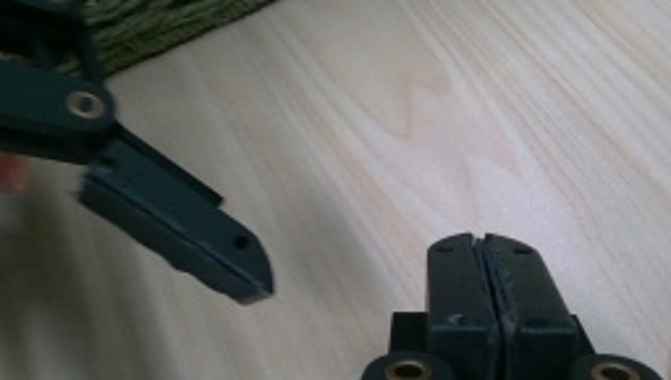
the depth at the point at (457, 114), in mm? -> 189 mm from the camera.
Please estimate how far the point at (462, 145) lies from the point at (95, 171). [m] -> 0.112 m
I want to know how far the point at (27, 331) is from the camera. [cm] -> Maybe 18.1 cm.
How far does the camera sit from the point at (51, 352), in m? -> About 0.175 m from the camera.
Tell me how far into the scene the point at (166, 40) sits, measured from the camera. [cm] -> It's roughly 22.7 cm from the lens.
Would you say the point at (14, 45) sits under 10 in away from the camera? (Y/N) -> Y
